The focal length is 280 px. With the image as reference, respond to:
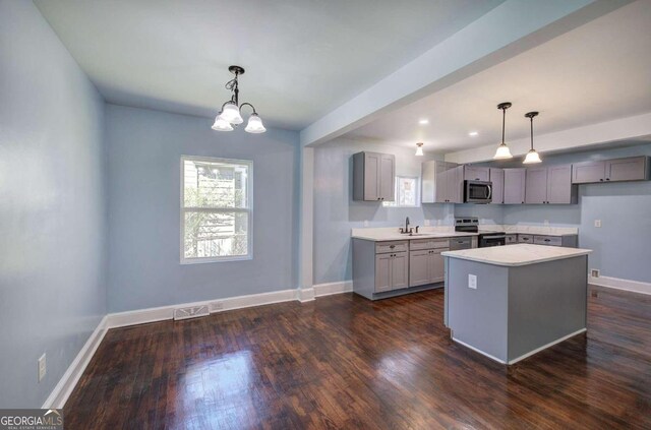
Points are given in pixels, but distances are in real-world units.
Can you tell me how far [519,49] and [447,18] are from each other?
473mm

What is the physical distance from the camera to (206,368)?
8.00 feet

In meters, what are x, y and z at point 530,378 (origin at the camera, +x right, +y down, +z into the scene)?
(1.66, 1.33, 2.29)

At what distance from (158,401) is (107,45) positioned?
2641 millimetres

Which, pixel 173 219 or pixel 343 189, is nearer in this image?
pixel 173 219

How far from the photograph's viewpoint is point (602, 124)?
12.8ft

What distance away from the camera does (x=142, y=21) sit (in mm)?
1840

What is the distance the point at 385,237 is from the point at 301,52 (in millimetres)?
3182

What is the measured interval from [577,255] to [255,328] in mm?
3575

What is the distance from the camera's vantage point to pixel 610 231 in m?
4.91

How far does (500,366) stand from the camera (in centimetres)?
247

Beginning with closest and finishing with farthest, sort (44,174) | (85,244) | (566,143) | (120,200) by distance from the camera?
(44,174) < (85,244) < (120,200) < (566,143)

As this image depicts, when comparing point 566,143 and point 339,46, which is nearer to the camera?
point 339,46

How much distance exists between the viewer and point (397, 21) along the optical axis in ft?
5.97

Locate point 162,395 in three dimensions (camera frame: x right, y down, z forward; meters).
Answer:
(-1.20, 1.33, 2.07)

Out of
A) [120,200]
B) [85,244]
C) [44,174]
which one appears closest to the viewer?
[44,174]

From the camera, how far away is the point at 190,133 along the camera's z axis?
3.62 m

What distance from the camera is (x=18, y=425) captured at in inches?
58.9

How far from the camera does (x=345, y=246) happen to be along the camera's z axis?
4742 millimetres

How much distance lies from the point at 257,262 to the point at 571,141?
4970 millimetres

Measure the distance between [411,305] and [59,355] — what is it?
3774 mm

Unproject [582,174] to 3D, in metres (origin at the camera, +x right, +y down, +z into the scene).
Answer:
(4.59, -0.73, 5.04)

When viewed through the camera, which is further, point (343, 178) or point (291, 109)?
point (343, 178)
